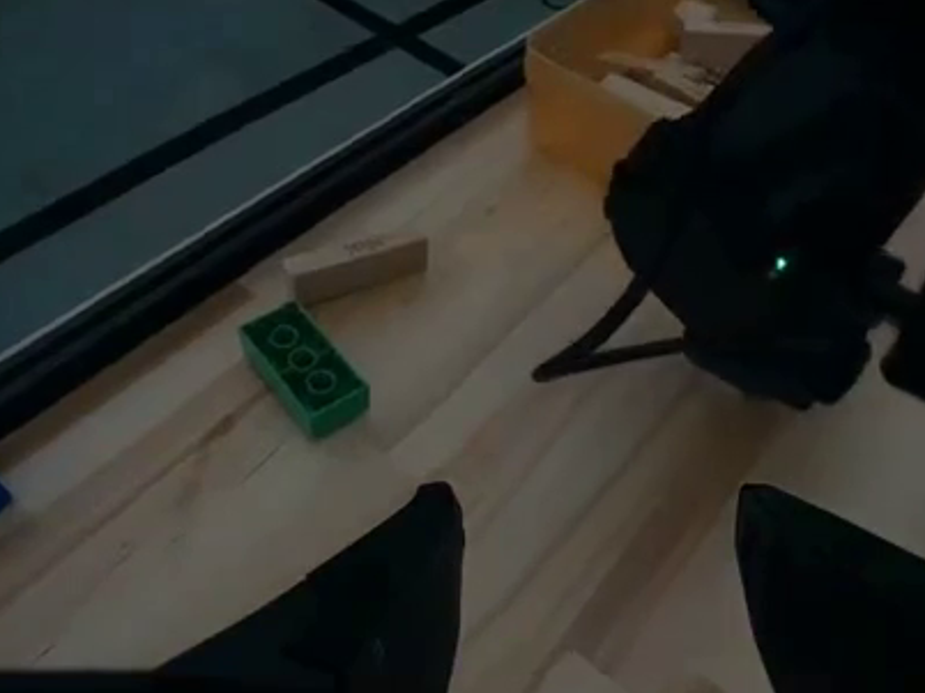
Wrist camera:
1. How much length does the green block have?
about 0.068 metres
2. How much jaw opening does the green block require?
about 0.034 metres
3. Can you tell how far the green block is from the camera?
about 0.354 metres
